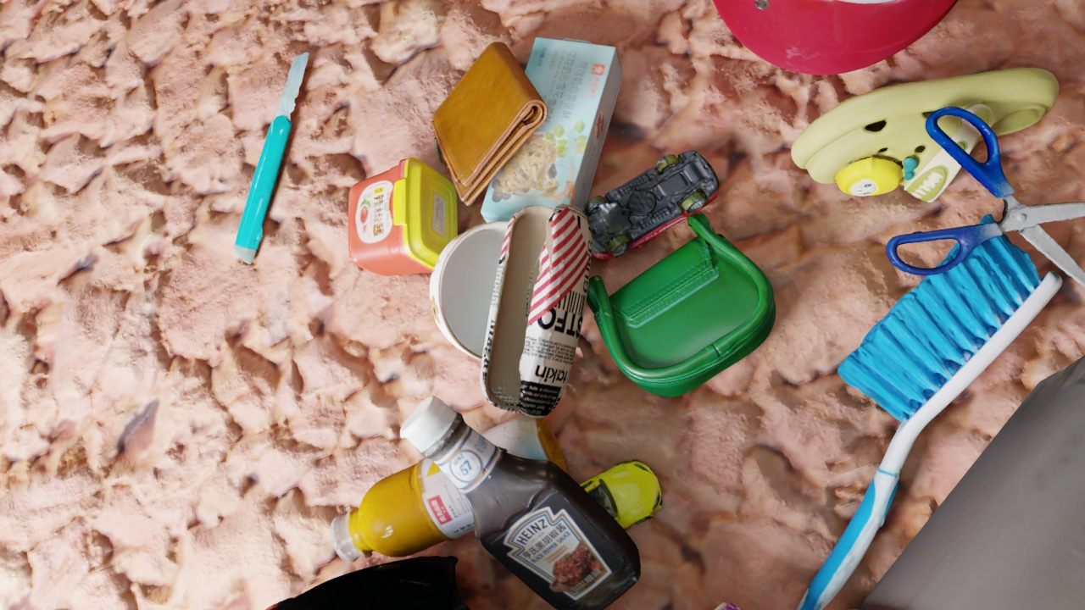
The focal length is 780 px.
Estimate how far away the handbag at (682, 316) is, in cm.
60.5
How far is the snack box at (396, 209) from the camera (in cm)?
67.8
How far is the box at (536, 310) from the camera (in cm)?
60.4
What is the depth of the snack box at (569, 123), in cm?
67.3
